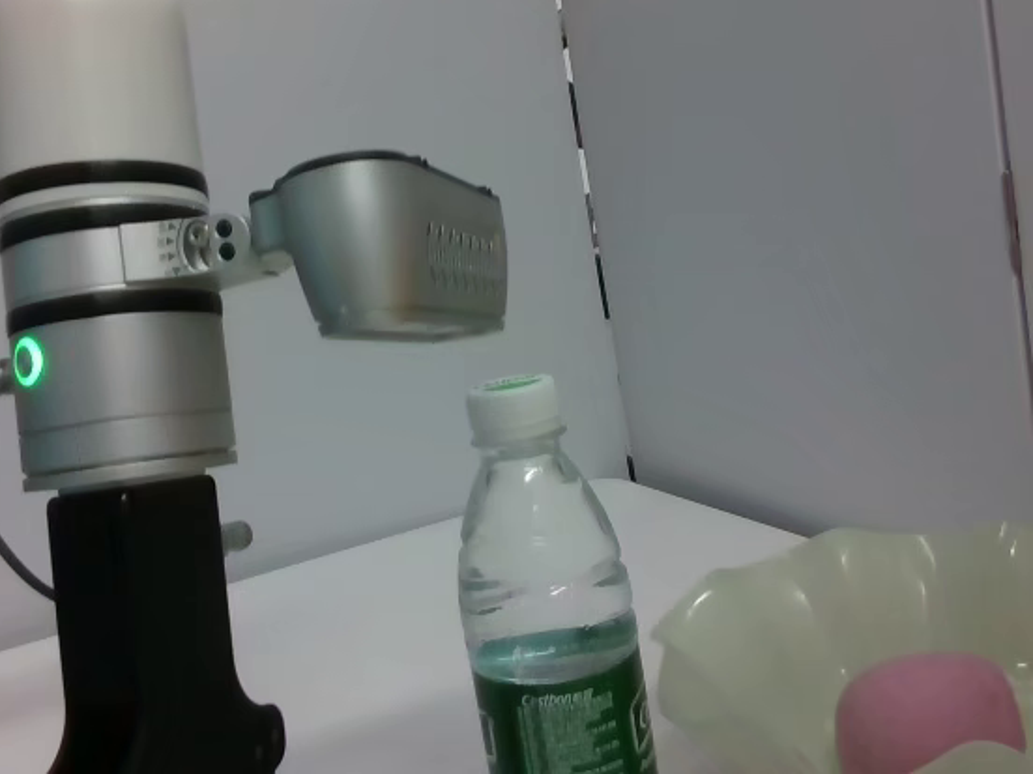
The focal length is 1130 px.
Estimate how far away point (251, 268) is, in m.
0.320
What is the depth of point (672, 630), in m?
0.471
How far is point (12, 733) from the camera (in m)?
0.615
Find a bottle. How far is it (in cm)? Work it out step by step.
Position in the image: (543, 582)
Edge pixels: (462, 595), (624, 568)
Size in the image = sqrt((624 - 462)^2 + (595 - 568)^2) = 164 px
Actual size: about 5.6 cm
Distance from the camera = focal length * actual size / size in the image = 1130 * 5.6 / 164 = 38.6 cm
